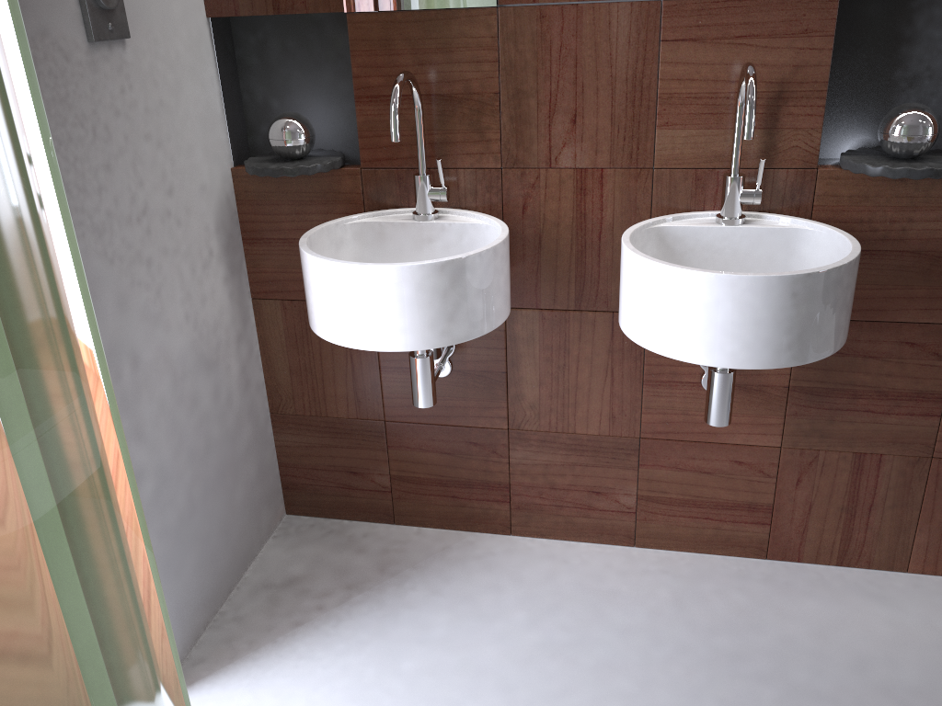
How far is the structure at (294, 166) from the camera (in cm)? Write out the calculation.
Edge pixels: (245, 169), (344, 158)
Actual size ≈ 22.4 cm
Size in the image = √((344 − 245)² + (169 − 158)²) = 100 px
Focal length ≈ 820 px
Distance = focal length × actual size / size in the image = 820 × 22.4 / 100 = 183.7 cm
